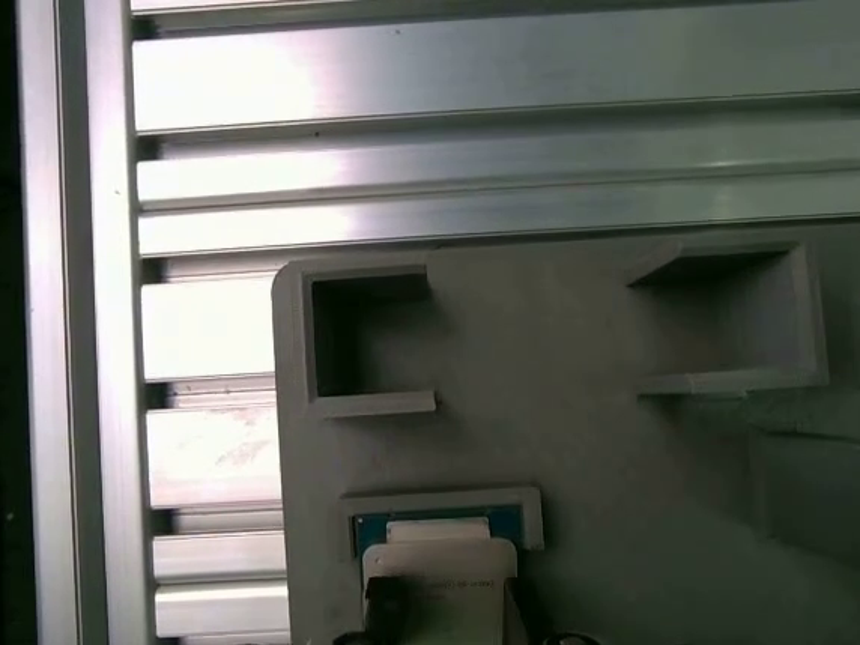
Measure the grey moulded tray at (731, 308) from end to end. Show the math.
True span ≈ 4.7 cm
Edge pixels: (650, 323), (820, 305)
Span in the image = √((820 - 650)² + (323 - 305)²) = 171 px
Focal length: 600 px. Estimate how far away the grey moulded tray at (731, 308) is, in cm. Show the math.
Depth = focal length · true span / span in the image = 600 · 4.7 / 171 = 16.5 cm
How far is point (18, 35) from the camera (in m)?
0.193
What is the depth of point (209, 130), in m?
0.192
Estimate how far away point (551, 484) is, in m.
0.179
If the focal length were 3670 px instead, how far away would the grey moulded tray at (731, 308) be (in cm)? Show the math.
Depth = focal length · true span / span in the image = 3670 · 4.7 / 171 = 100.9 cm
